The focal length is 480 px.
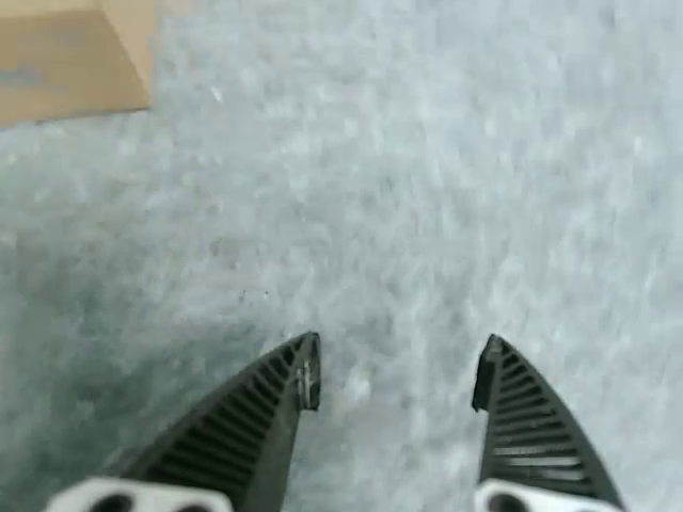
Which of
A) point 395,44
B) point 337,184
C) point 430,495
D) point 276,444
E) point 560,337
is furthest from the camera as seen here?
point 395,44

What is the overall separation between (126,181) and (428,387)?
140 mm

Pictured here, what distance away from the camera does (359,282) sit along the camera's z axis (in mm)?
176

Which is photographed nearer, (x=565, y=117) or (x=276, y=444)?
(x=276, y=444)

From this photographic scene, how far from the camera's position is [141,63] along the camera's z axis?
7.95 inches

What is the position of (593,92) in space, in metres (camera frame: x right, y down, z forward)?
(0.107, -0.074, 0.216)

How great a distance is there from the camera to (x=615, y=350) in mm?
170

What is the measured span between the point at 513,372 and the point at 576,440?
0.023 meters

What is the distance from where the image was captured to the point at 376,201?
0.191 m

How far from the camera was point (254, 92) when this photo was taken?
0.212m

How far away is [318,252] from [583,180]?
11.2cm

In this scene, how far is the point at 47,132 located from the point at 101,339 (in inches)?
3.82

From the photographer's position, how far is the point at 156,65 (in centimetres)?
21.6

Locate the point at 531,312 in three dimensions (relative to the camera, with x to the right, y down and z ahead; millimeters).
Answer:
(64, 20, 174)

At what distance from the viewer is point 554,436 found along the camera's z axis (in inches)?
3.48

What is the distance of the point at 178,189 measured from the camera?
0.190 m

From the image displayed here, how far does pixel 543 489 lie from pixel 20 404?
15.8 cm

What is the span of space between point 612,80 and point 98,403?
245mm

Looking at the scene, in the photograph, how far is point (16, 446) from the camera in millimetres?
149

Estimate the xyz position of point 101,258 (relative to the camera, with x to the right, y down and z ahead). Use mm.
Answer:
(-92, 1, 177)

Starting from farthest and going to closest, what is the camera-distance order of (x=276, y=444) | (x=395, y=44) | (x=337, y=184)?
(x=395, y=44) → (x=337, y=184) → (x=276, y=444)

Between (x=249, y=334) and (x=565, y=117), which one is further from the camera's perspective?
(x=565, y=117)

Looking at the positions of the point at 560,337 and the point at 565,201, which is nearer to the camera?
the point at 560,337
